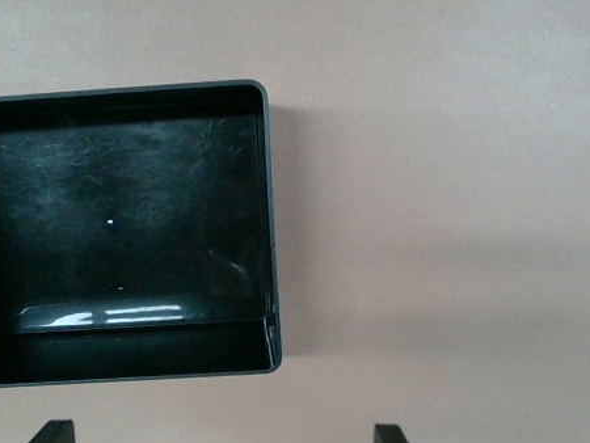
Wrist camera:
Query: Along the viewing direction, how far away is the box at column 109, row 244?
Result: 481 mm
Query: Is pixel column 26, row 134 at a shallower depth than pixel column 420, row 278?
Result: yep
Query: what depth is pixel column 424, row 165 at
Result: 502 mm
